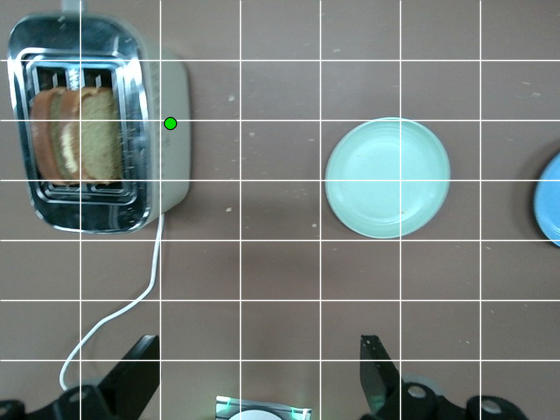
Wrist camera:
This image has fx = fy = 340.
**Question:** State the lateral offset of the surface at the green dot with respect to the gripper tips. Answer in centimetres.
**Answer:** For the surface at the green dot: 14.0 cm to the left.

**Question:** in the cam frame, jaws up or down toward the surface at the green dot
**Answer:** Move the hand up.

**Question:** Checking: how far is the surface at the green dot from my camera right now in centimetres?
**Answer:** Roughly 45.0 cm from the viewpoint.

